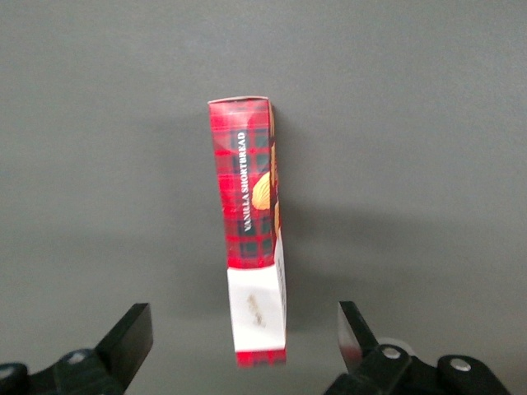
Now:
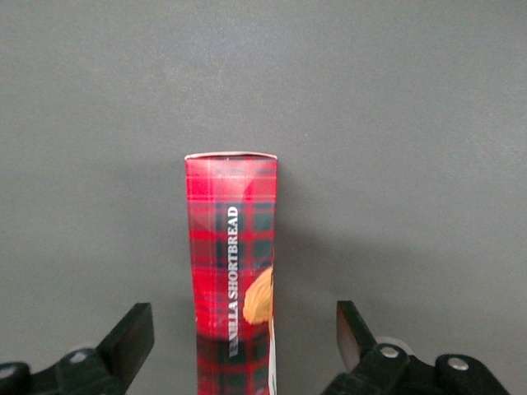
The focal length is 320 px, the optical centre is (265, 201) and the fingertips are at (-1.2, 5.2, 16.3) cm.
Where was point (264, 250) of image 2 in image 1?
[263, 160]
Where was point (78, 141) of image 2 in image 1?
[124, 104]
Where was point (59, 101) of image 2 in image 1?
[108, 74]
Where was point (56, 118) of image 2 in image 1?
[106, 87]
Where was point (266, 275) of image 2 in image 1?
[265, 177]
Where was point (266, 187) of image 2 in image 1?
[262, 118]
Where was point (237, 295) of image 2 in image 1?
[247, 190]
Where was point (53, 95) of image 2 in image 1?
[103, 70]
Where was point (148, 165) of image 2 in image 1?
[179, 119]
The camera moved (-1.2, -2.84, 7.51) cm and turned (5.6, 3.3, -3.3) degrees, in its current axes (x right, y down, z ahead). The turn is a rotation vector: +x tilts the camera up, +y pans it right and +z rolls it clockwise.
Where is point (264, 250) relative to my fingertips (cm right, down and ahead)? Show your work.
Match in image 1: (263, 160)
Lens distortion: small
Without the rotation = (263, 160) rotated by (-5.6, -3.3, 3.3) degrees = (246, 191)
Shift in y = 191 − 250 = -59 px
Pixels from centre = 191 − 201 = -10 px
Depth = (focal length × move down − pixels from centre × move ahead) ÷ shift = (320 × (-2.84) − (-10) × 7.51) ÷ (-59) = (-908.8 − (-75.1)) ÷ (-59) = -833.7 ÷ (-59) = 14.1 cm
Right of the camera = (x − centre x) × depth ÷ focal length = (264 − 265) × 14.1 ÷ 320 = 0.0 cm
Down from the camera = (y − centre y) × depth ÷ focal length = (250 − 201) × 14.1 ÷ 320 = 2.2 cm
From the fingertips = (right, down, depth) − fingertips = (0.0, 2.2, 14.1) − (-1.2, 5.2, 16.3) = (1.2, -3.0, -2.2) cm
Is that point where the fingertips would close? no
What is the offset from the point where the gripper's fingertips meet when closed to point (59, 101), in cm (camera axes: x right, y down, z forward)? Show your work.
Match in image 1: (108, 74)
Lens distortion: small
Without the rotation = (108, 74) rotated by (-5.6, -3.3, 3.3) degrees = (97, 97)
Shift in x = 97 − 59 = 38 px
Pixels from centre = 97 − 265 = -168 px
Depth = (focal length × move right − pixels from centre × move ahead) ÷ shift = (320 × (-1.2) − (-168) × 7.51) ÷ 38 = (-384 − (-1261.68)) ÷ 38 = 877.68 ÷ 38 = 23.1 cm
Right of the camera ≈ -15.0 cm
Down from the camera ≈ -7.3 cm
From the fingertips = (right, down, depth) − fingertips = (-15.0, -7.3, 23.1) − (-1.2, 5.2, 16.3) = (-13.8, -12.5, 6.8) cm
Is that point where the fingertips would close? no
